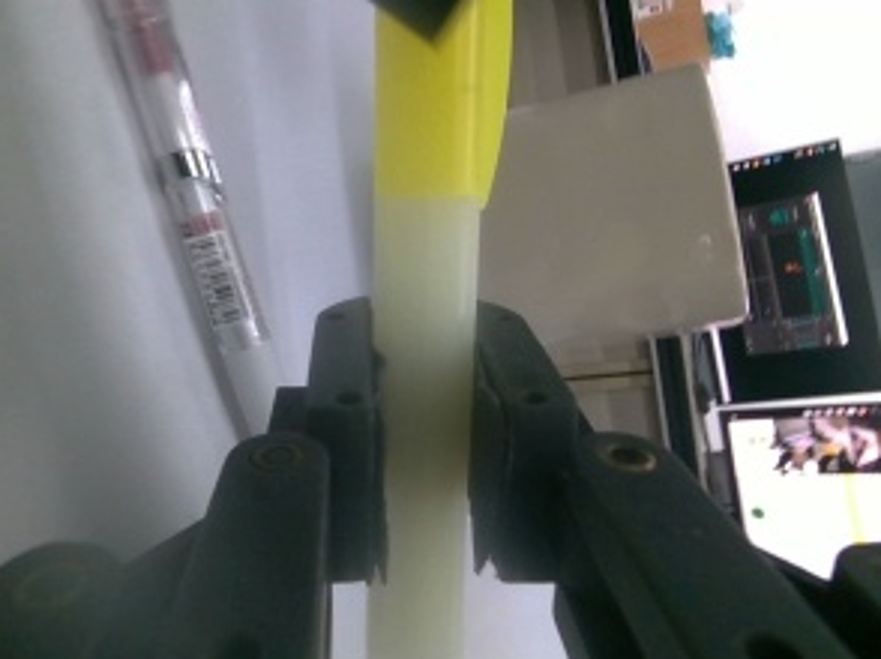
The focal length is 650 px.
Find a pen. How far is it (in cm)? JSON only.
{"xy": [136, 22], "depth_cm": 12.5}
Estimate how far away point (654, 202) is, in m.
0.190
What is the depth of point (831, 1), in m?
2.697
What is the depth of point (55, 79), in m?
0.115
